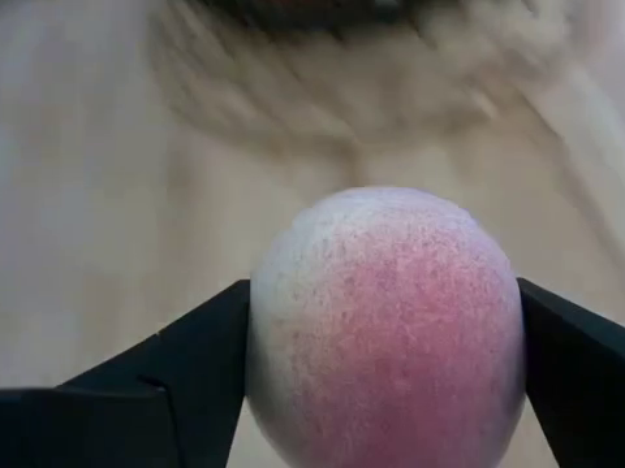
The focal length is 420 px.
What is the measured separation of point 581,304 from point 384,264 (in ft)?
0.425

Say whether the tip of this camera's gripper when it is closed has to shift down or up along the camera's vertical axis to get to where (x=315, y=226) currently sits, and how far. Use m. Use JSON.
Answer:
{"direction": "up", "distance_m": 0.021}

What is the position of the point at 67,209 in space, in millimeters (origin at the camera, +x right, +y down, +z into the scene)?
(-148, -14, 275)

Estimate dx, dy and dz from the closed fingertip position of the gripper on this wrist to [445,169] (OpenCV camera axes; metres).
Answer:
(0.046, -0.052, 0.105)

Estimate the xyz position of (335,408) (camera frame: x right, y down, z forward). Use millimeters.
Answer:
(4, 33, 79)

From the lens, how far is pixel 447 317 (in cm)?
8.0

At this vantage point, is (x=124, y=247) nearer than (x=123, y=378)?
No

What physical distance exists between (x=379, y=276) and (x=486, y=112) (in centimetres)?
17.4

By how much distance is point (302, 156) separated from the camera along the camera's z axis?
0.790 feet

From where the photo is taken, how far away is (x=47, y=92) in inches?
13.15

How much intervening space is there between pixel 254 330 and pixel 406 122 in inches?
6.75

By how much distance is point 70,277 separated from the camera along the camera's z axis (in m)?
0.250

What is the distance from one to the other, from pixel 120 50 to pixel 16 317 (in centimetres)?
20.3

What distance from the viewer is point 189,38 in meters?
0.303

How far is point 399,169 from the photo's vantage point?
0.220 m

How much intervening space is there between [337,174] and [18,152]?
9.08 inches

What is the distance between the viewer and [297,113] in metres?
0.242

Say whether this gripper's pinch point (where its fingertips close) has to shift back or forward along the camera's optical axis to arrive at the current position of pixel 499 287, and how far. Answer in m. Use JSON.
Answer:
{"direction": "back", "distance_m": 0.022}

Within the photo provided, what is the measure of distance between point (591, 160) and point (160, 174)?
0.235 meters

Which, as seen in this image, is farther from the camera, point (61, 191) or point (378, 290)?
point (61, 191)

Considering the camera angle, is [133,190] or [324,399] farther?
[133,190]

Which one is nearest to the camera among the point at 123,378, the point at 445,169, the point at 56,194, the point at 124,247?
the point at 123,378

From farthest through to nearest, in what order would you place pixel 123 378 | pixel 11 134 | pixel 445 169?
pixel 11 134 → pixel 445 169 → pixel 123 378

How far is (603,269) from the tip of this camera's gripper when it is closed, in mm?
119

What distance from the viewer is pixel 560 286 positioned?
6.76 inches

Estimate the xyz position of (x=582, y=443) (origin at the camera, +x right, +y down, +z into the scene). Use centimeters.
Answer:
(4.9, 3.9, 7.3)

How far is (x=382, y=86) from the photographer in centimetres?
23.4
